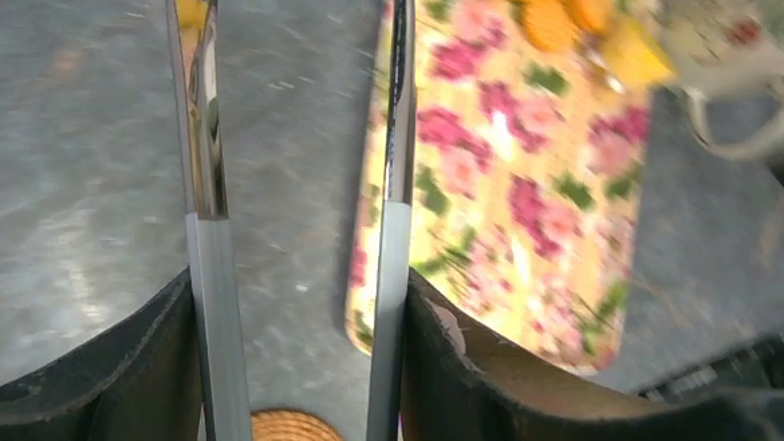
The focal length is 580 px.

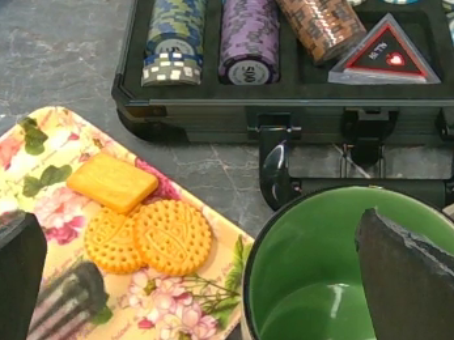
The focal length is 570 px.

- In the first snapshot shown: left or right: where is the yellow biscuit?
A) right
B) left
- A
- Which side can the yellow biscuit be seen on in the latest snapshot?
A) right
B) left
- B
